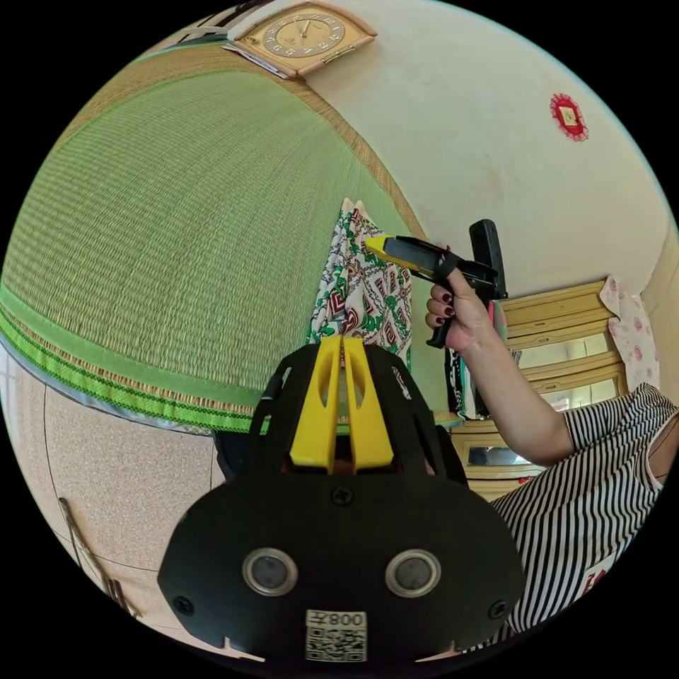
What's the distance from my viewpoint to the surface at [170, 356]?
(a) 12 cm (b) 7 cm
a
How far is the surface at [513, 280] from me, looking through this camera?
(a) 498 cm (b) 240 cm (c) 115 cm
c
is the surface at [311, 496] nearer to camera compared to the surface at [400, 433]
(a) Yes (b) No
a
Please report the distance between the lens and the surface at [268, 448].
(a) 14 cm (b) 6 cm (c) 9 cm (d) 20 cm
b
